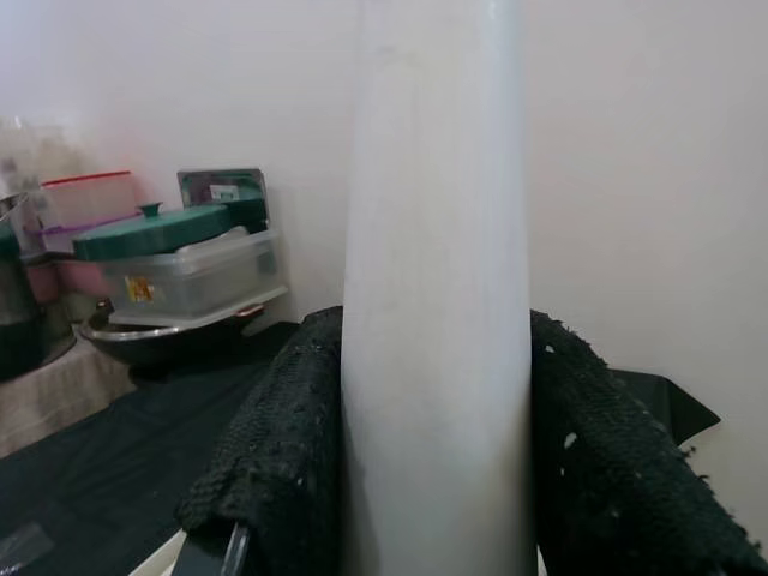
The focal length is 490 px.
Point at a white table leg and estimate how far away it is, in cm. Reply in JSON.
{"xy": [437, 275], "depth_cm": 6.8}
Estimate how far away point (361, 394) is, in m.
0.070
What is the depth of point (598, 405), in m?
0.063
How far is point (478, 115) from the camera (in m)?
0.071
